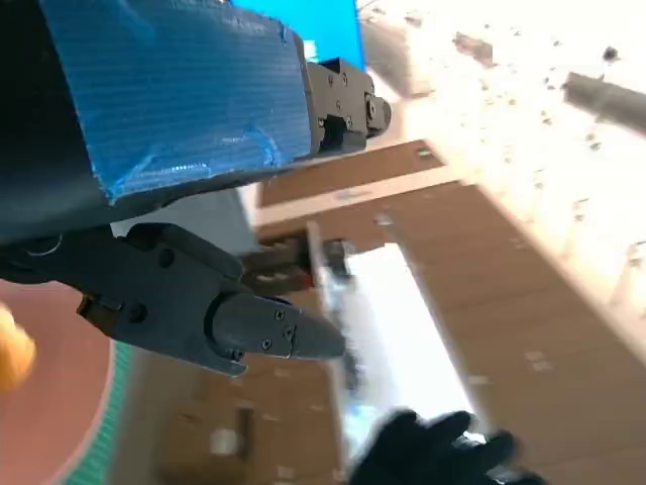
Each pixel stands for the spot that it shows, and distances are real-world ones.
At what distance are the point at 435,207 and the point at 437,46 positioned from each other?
2.074m

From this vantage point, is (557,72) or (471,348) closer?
(471,348)

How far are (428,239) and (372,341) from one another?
0.934 meters

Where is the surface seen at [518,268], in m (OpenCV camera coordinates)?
(1.250, 0.147, 2.503)

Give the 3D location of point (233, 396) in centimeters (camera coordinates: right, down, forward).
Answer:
(-45.5, 78.5, 204.6)

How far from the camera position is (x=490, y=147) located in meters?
3.640

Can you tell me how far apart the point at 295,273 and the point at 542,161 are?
6.945 feet

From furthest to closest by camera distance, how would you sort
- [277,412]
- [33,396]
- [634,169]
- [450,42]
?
[450,42], [634,169], [277,412], [33,396]

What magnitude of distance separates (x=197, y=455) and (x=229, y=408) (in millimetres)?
261

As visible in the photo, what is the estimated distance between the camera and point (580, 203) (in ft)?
9.171

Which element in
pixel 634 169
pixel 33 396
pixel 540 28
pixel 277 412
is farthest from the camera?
pixel 540 28

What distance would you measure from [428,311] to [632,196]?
4.779 ft

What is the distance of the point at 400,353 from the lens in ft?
7.584

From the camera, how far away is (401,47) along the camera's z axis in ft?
15.381

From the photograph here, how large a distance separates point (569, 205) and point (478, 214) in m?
0.637

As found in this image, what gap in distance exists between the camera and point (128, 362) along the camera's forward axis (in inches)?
20.01

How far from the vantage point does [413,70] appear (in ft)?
14.880

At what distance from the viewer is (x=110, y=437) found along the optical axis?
1.435ft

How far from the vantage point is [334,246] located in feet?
10.262

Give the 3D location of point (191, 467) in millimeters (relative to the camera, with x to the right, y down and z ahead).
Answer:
(-542, 924, 1633)

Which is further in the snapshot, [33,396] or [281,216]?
[281,216]

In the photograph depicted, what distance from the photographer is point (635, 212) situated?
7.959ft

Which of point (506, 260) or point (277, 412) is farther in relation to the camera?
point (506, 260)
